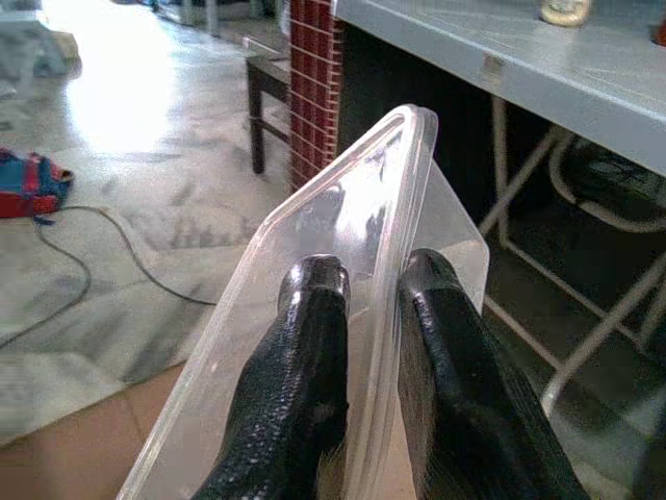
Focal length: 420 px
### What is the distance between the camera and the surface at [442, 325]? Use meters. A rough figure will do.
0.07 m

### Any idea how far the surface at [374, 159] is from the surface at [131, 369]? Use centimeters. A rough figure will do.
94 cm

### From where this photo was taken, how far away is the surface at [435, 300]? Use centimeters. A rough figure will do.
8 cm

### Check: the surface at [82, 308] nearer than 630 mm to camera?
Nope

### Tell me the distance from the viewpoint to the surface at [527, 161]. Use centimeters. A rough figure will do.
89 cm

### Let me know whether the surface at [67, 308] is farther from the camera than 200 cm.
Nope

